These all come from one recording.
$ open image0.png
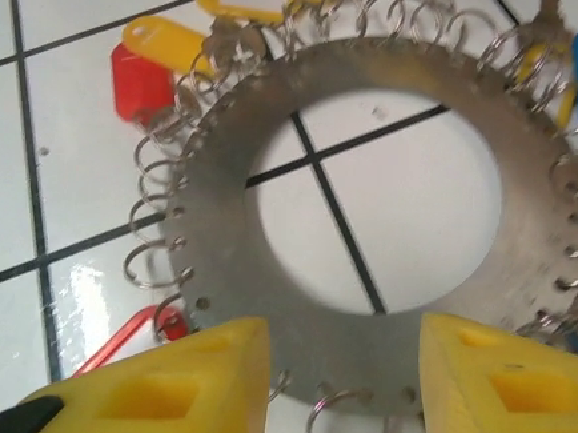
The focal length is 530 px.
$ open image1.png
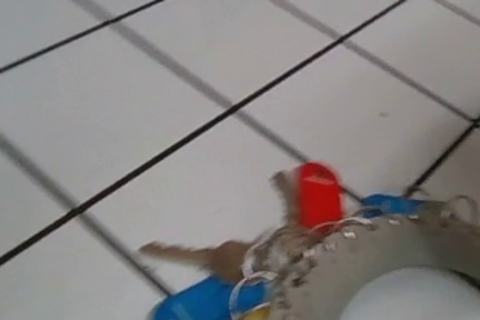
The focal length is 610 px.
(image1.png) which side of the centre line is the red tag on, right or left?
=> right
